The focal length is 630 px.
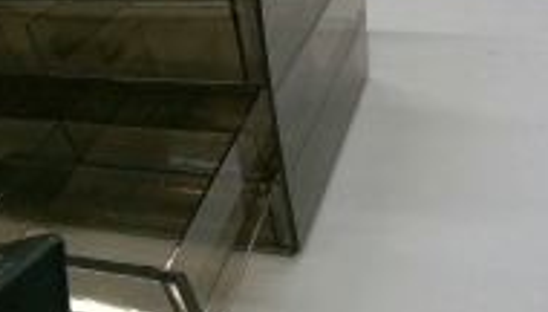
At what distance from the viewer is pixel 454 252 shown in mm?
226

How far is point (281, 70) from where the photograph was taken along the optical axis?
20.0cm

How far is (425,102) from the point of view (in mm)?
306

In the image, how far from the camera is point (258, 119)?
7.82 inches

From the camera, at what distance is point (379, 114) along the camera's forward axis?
303 mm

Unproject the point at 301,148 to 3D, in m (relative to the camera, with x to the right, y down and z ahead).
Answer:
(0.010, -0.002, 0.226)

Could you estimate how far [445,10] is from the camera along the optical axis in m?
0.381

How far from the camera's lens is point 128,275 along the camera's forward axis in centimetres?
15.4

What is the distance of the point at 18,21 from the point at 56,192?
7.6cm

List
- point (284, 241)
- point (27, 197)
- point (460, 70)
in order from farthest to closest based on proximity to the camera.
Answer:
point (460, 70) → point (27, 197) → point (284, 241)

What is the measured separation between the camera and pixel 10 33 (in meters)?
0.214

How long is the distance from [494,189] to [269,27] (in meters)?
0.121

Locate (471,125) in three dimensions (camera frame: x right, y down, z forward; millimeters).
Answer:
(91, -14, 285)

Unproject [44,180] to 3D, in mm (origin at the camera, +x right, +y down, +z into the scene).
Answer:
(-92, 10, 260)

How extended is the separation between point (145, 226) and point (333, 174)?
8.1 cm

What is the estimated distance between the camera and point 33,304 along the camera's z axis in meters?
0.080

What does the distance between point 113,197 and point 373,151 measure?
0.371ft

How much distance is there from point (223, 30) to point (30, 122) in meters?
0.107

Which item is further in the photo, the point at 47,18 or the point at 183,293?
the point at 47,18

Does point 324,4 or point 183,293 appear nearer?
point 183,293

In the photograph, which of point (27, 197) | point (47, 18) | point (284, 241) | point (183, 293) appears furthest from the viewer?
point (27, 197)

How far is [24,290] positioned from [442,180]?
0.676 feet

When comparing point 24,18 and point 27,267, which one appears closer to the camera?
point 27,267
